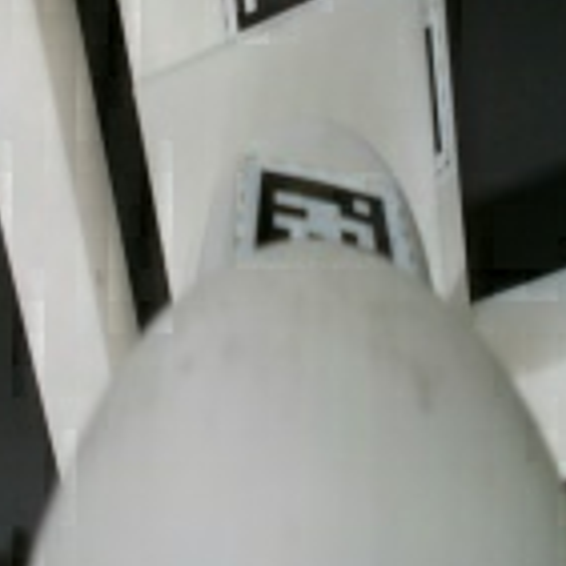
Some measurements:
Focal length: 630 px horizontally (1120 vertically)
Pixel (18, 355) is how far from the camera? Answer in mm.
203 mm
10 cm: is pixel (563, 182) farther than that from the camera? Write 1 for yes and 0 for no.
1
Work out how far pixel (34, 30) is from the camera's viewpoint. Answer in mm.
152 mm
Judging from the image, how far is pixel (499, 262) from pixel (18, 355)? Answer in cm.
15.3 cm
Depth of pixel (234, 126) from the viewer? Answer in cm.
12.3 cm
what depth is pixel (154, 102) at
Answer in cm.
12.2 cm
